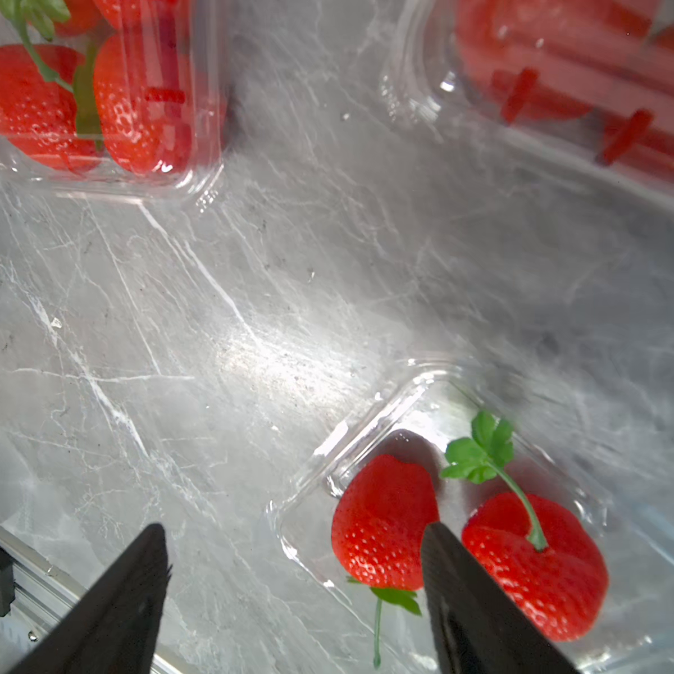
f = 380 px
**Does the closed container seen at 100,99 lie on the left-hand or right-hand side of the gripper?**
left

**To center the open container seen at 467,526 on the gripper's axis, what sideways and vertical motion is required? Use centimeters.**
6 centimeters right, 3 centimeters down

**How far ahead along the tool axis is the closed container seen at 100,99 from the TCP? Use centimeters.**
approx. 7 centimeters

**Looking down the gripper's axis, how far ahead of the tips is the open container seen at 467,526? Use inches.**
approx. 1 inch

